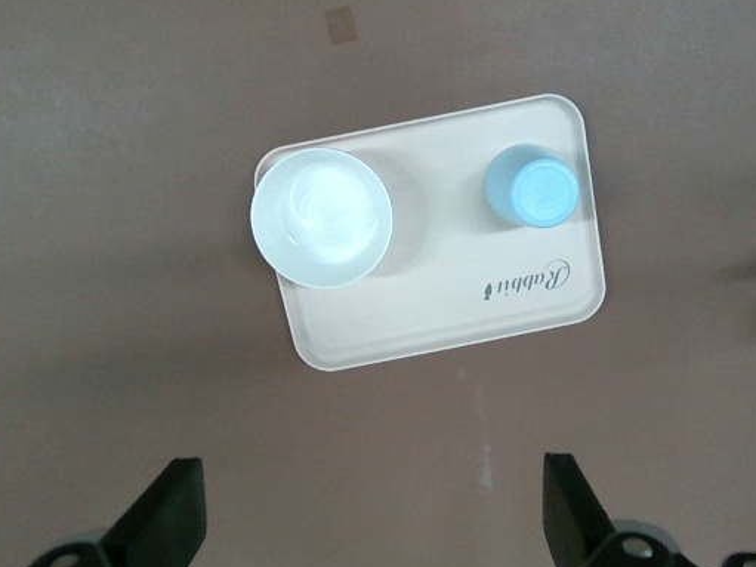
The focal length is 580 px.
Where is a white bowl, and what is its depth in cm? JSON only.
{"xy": [321, 216], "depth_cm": 52.1}
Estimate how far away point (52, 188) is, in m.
0.527
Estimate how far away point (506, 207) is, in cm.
48.5
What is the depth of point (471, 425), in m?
0.585
